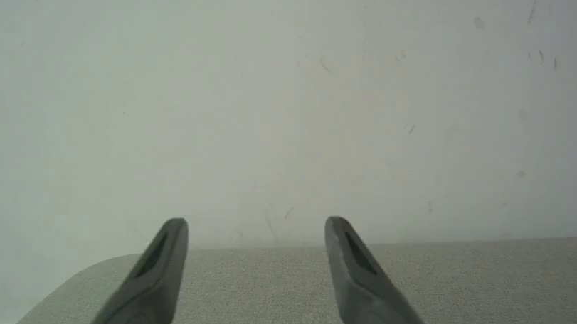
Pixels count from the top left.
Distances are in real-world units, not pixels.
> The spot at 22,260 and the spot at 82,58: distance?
My estimate is 49.7cm.
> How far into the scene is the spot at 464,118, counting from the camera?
Close to 51.2cm.
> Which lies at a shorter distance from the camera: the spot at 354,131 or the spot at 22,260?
It's the spot at 354,131.
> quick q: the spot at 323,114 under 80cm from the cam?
Yes
